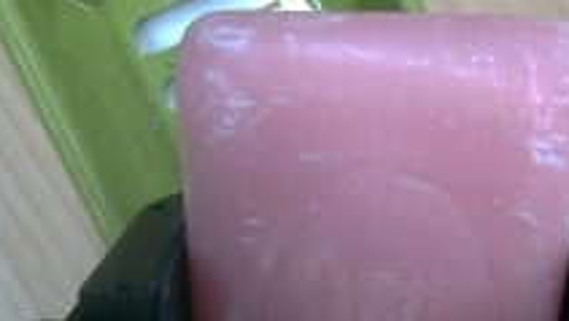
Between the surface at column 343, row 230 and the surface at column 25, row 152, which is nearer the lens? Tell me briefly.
I'd say the surface at column 343, row 230.
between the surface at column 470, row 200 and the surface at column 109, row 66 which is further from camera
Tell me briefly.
The surface at column 109, row 66, I'd say.
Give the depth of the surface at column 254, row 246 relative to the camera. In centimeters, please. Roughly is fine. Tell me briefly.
The surface at column 254, row 246 sits about 7 cm away.
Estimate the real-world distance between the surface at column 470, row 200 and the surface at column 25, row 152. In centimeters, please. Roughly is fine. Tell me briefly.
Roughly 14 cm.
